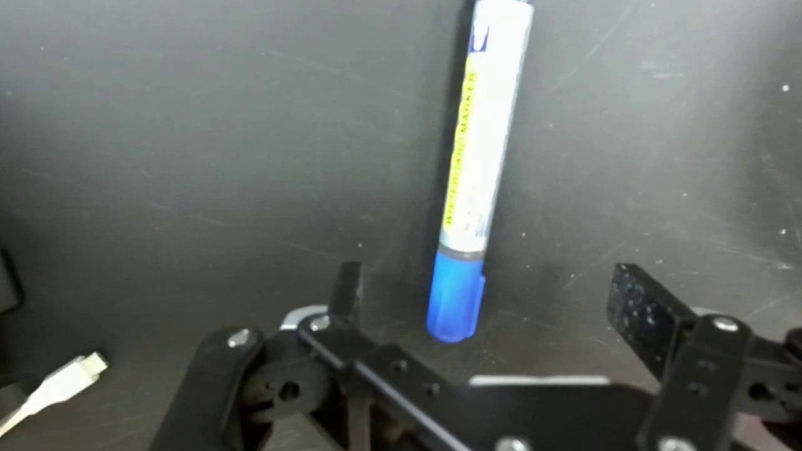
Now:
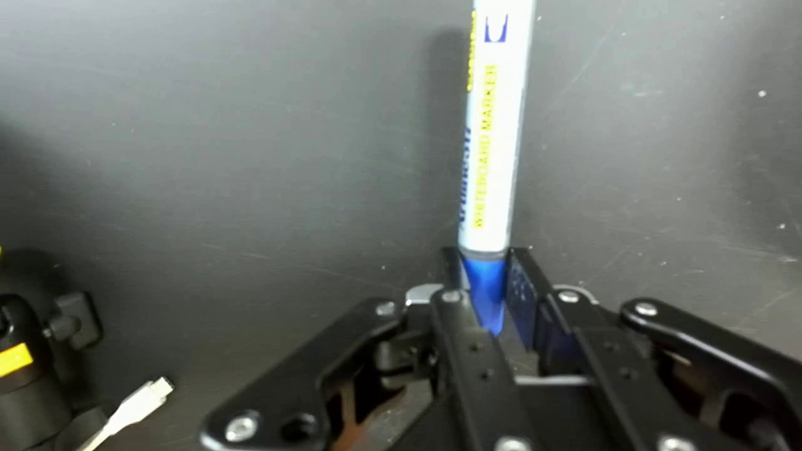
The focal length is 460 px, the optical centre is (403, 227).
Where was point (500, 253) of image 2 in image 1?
moved
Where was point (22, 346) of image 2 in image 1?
out of view
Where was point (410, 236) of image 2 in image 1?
[393, 212]
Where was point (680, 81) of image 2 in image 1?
[703, 65]
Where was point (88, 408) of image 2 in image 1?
[3, 384]
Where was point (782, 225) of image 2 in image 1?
[783, 231]
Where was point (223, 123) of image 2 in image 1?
[182, 60]
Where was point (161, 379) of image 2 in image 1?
[94, 355]
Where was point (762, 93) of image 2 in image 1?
[785, 87]
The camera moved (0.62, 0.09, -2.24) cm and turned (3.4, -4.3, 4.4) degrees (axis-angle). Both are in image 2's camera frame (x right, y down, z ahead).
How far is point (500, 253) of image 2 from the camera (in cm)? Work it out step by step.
In image 1: it moved, so can't triangulate
Depth ≈ 15.9 cm
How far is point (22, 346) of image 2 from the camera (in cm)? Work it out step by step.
In image 1: out of view, so can't triangulate
Depth ≈ 17.2 cm
